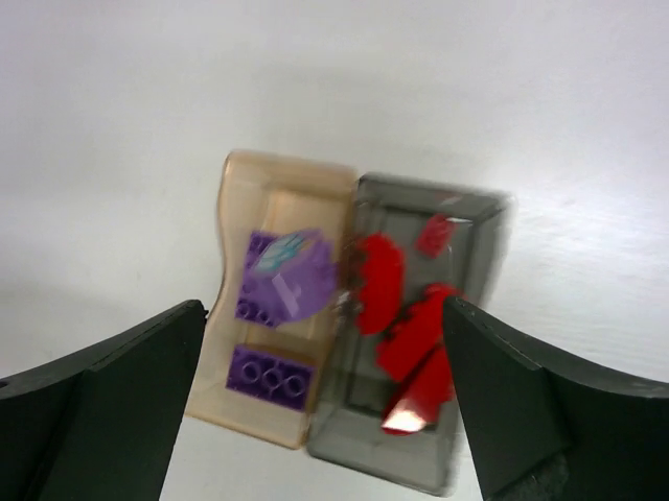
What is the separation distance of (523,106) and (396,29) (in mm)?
103

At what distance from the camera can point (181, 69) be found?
1.066 ft

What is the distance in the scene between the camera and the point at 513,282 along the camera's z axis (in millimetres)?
267

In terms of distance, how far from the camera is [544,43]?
0.266 metres

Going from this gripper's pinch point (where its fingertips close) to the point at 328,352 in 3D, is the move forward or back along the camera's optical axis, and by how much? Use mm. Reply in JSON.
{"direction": "forward", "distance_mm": 92}

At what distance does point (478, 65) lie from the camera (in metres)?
0.275

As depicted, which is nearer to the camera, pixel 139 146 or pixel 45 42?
pixel 139 146

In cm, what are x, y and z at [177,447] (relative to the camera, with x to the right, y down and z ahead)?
(-12.4, 15.0, 31.7)

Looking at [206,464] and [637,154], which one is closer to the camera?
[637,154]

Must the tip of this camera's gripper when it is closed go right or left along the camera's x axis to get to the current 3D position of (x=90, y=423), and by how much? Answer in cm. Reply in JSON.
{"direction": "left", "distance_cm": 4.4}

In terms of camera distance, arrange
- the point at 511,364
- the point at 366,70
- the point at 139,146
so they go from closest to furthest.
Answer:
1. the point at 511,364
2. the point at 366,70
3. the point at 139,146

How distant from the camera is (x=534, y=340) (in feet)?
0.325

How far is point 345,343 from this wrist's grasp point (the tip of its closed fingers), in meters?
0.133

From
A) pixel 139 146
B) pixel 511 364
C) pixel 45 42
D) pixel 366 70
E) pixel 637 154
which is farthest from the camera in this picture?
pixel 45 42

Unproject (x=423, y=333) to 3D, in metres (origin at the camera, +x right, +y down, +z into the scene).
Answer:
(0.052, 0.047, 0.245)

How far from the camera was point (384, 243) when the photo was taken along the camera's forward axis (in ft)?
0.826

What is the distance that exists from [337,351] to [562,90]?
0.727ft

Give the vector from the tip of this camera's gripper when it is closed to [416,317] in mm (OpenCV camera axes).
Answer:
(53, 19, 98)

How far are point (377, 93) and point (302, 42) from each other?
71 mm

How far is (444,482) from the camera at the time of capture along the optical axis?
21.2cm

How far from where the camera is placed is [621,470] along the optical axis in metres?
0.059

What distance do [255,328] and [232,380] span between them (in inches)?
1.60

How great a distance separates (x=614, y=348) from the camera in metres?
0.253

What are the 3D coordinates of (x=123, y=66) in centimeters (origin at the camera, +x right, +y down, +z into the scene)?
(-17.6, -15.5, 33.7)

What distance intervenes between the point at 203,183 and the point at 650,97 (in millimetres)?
307

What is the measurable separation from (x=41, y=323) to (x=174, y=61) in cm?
24.7

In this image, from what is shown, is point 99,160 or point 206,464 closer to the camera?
point 206,464
